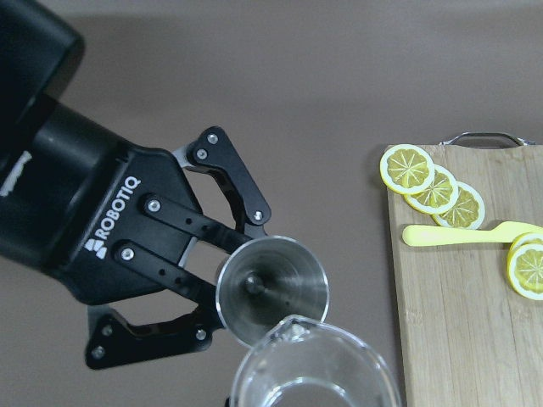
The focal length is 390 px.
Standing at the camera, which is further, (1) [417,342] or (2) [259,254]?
(1) [417,342]

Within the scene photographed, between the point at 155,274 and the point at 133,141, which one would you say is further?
the point at 133,141

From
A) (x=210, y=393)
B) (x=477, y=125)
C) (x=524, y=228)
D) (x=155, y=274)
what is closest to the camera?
(x=155, y=274)

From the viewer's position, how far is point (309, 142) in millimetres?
454

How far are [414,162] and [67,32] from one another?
0.380 meters

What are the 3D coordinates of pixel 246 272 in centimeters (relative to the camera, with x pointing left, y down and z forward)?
(1.2, 3.3, 18.1)

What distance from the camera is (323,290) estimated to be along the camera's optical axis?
0.153 m

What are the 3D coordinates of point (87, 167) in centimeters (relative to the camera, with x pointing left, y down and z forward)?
(7.0, -1.3, 15.0)

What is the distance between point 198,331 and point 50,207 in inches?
3.15

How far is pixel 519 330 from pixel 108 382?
16.11 inches

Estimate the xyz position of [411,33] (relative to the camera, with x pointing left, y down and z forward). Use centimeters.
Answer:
(-17.8, -21.5, 50.0)

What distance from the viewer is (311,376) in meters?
0.132

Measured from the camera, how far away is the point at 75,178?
0.148 metres

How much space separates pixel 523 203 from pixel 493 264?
0.259 feet

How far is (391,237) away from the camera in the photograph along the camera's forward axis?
0.428 meters

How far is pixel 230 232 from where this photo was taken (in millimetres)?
178

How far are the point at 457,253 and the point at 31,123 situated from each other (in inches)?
15.67

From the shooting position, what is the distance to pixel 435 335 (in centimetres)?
38.7

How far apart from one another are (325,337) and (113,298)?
0.299 feet

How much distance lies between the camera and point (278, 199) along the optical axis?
0.435 meters

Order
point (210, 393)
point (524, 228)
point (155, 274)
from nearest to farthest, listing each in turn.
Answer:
1. point (155, 274)
2. point (210, 393)
3. point (524, 228)

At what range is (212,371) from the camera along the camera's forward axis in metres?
0.386

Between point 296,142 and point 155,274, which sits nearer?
point 155,274
